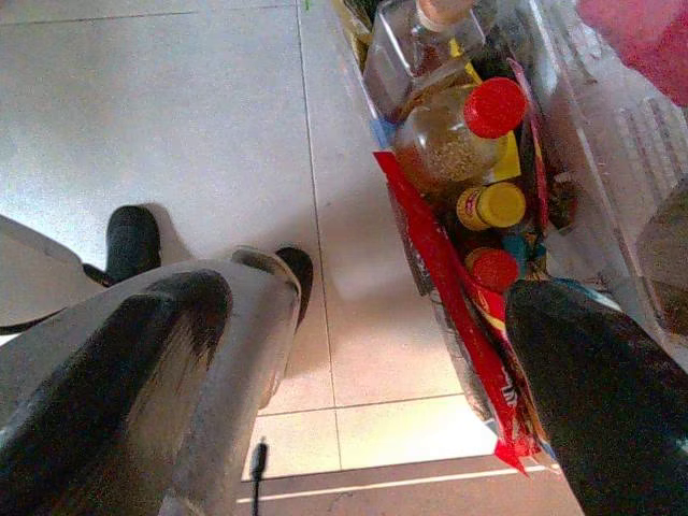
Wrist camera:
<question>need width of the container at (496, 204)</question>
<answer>3.0 cm wide.</answer>
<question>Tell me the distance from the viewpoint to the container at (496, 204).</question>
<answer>The depth is 31.1 cm.</answer>
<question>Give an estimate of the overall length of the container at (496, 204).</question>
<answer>5.4 cm or so.</answer>
